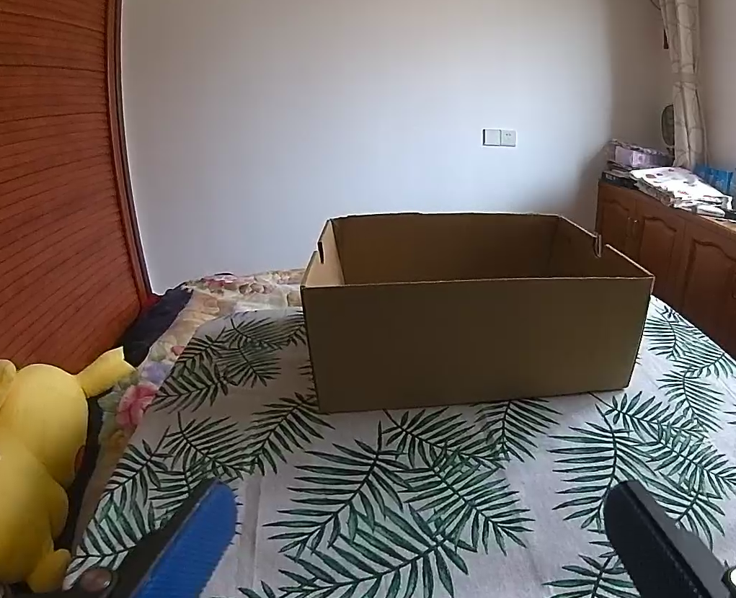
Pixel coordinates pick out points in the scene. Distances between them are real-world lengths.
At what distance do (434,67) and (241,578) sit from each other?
2188mm

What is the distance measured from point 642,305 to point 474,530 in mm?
247

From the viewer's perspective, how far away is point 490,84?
1973 mm

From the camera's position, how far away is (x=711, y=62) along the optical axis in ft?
4.75

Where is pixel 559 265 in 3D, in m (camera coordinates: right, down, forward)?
(0.246, -0.048, 0.539)

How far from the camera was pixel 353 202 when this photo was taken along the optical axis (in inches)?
86.66

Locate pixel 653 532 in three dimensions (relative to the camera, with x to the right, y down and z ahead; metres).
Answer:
(0.060, 0.048, 0.069)

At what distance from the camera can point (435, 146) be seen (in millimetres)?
2099

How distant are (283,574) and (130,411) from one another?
2.031 ft

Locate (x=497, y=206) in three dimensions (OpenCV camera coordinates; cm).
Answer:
(66.6, -49.8, 222.3)

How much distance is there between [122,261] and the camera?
45.94 inches

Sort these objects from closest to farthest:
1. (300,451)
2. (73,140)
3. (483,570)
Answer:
(483,570)
(300,451)
(73,140)

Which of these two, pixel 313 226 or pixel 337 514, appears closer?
pixel 337 514

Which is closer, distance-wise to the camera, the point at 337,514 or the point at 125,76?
the point at 337,514

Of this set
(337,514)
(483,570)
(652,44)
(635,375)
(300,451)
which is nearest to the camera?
(483,570)

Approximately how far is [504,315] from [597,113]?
224.7 cm

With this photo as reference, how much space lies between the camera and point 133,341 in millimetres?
987

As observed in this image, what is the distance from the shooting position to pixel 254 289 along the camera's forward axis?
4.459 ft

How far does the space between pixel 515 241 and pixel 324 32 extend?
72.13 inches

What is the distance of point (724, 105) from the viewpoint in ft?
4.74

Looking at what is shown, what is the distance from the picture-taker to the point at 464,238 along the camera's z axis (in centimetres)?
55.4

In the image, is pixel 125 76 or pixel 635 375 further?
pixel 125 76

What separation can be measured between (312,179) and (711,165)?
78.62 inches
